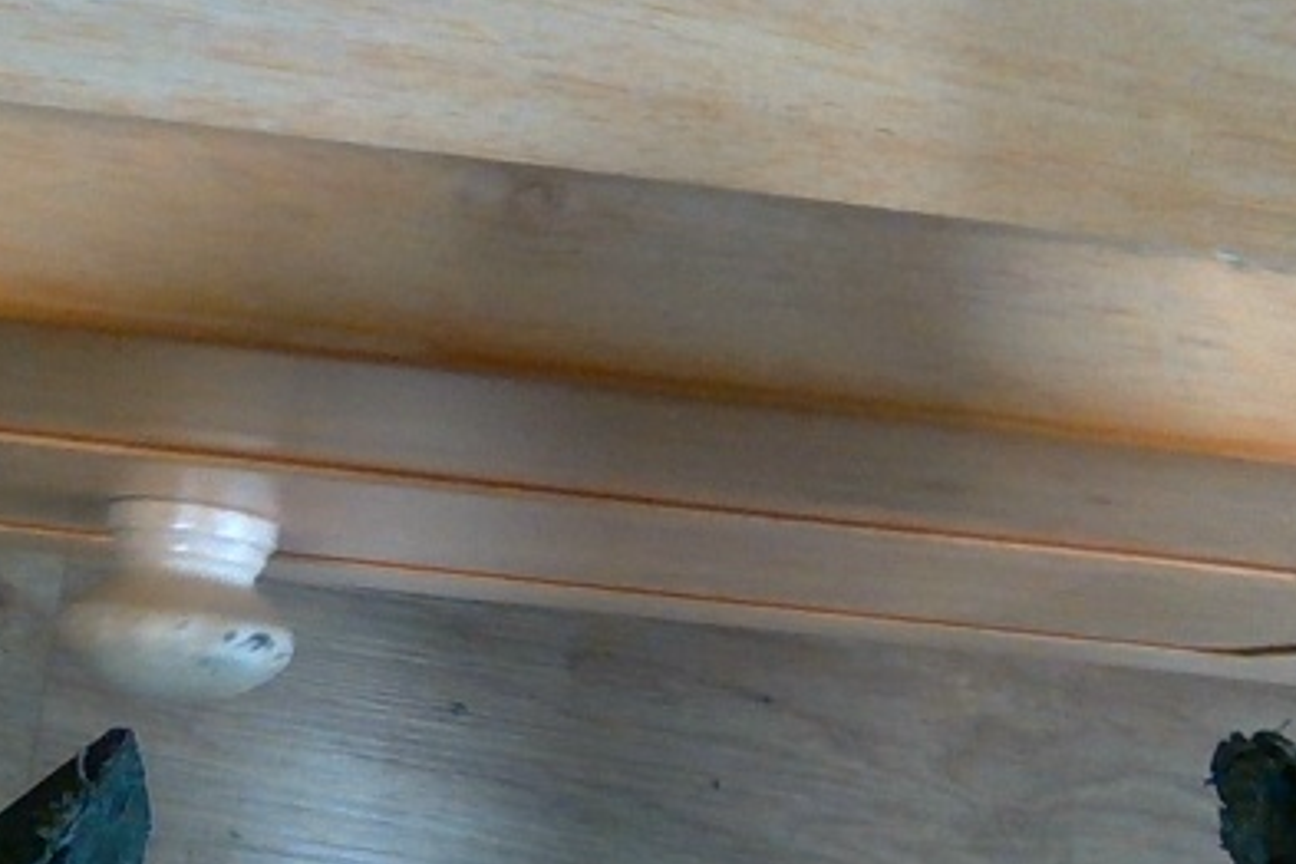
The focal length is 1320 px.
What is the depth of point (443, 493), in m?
0.118
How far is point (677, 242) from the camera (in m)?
0.079
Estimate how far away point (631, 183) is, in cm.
7.9
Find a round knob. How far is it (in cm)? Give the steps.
Position in the image: (179, 628)
Endpoints: (86, 593), (273, 610)
Size in pixels = √((273 - 86)² + (610 - 593)²) = 188 px
True size ≈ 1.9 cm
Depth = focal length · true size / size in pixels = 1320 · 1.9 / 188 = 13.3 cm
